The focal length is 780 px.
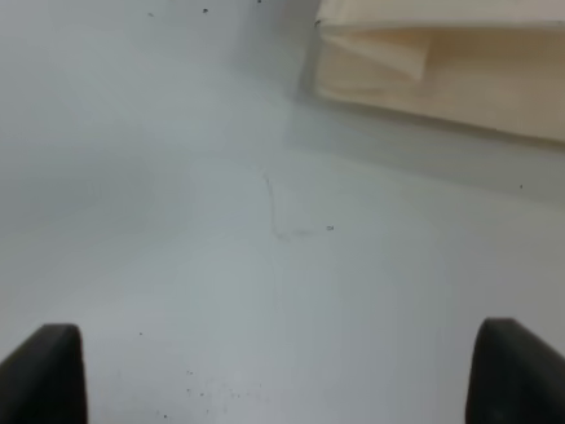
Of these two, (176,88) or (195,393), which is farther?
(176,88)

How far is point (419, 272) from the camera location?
38.7 centimetres

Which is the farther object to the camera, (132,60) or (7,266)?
(132,60)

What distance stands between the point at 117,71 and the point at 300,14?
0.12 metres

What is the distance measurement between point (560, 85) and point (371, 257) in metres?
0.14

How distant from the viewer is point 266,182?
0.41m

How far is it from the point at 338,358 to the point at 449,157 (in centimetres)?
12.9

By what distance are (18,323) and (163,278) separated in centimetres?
7.0

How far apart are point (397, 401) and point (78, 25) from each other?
27.6 centimetres

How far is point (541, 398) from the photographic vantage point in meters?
0.12

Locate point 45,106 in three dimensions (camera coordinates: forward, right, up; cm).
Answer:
(42.5, -13.0, 5.8)

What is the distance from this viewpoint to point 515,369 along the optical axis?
12.4 centimetres

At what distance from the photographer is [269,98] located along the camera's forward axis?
1.426 ft

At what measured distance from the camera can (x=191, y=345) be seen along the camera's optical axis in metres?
0.36

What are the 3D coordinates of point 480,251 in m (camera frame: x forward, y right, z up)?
(0.394, 0.098, -0.019)

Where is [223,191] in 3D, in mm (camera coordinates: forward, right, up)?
(404, -31, 10)

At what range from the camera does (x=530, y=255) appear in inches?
15.55

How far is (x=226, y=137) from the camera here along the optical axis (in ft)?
1.38

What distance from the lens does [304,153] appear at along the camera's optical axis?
16.43 inches

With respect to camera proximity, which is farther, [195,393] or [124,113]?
[124,113]

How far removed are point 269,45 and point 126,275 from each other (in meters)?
0.16
